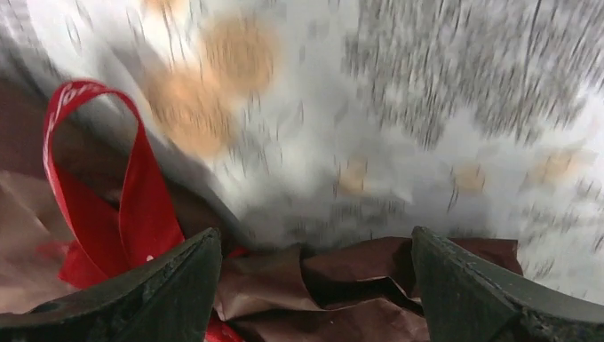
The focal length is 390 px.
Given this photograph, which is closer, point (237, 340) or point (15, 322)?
point (15, 322)

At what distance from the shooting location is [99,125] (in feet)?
0.653

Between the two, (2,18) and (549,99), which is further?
(2,18)

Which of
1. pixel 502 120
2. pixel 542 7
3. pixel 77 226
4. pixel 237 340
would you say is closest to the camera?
pixel 542 7

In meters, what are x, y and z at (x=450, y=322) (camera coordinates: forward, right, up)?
(0.102, 0.041, -0.042)

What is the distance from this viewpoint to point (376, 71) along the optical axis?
5.18 inches

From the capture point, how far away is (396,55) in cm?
12.6

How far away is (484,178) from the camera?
141 millimetres

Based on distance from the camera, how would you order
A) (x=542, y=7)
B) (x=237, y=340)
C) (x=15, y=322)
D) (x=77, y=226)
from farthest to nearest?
(x=237, y=340) → (x=77, y=226) → (x=542, y=7) → (x=15, y=322)

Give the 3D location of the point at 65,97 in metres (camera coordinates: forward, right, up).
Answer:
(0.157, -0.094, 0.029)

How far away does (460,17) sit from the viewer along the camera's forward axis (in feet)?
0.371

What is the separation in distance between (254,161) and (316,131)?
0.120ft

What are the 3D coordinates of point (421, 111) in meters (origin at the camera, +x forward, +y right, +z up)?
(0.134, 0.042, 0.021)

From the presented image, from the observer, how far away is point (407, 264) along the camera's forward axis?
0.158 meters

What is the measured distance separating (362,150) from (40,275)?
183 millimetres

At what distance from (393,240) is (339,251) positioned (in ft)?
0.081

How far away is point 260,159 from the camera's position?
174 millimetres

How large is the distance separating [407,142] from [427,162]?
1.1cm

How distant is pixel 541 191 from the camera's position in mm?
135

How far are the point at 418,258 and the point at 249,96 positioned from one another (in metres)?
0.090

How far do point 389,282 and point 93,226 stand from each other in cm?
13.1

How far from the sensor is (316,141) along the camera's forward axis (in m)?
0.158
